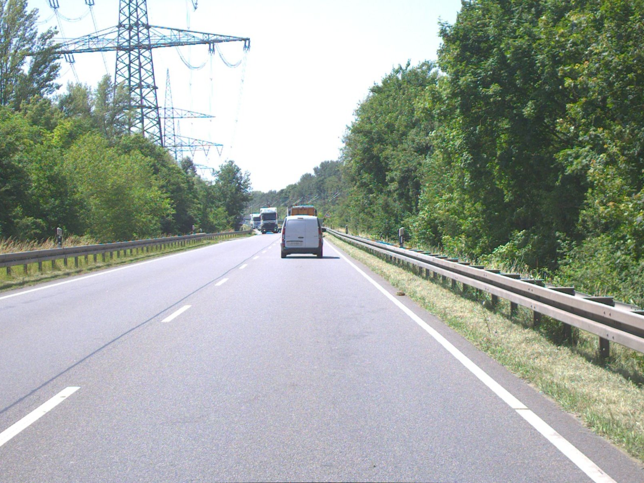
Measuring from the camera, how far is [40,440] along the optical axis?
934cm

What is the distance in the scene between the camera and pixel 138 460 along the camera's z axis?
8.74 m

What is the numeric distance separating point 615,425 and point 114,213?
65829 millimetres

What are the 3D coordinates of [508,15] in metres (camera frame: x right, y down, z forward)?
(5.27, -6.33, 39.00)

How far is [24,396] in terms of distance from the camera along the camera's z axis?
1174 cm

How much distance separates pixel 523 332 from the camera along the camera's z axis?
17.3 meters

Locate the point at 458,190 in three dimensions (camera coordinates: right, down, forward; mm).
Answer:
(5784, -2159, 58307)

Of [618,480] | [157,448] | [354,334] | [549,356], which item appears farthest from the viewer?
[354,334]

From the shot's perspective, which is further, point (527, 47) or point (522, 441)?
point (527, 47)

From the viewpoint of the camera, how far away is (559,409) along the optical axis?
11.0 m

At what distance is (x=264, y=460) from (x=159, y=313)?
44.1 feet

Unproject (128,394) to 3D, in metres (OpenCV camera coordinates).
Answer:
(-1.67, 1.31, 11.89)

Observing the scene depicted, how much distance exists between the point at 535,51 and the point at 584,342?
2420 centimetres

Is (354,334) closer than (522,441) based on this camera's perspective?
No

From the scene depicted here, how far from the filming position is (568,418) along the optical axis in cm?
1059

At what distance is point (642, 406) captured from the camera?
10707 millimetres

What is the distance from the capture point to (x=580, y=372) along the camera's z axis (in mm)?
12980

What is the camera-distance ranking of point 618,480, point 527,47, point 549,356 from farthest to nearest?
point 527,47, point 549,356, point 618,480

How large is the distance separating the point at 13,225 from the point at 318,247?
41.1 feet

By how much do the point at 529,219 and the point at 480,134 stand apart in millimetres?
9032

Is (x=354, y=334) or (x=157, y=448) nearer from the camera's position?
(x=157, y=448)

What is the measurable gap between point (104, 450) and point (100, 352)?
657cm

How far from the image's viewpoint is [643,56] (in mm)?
24817
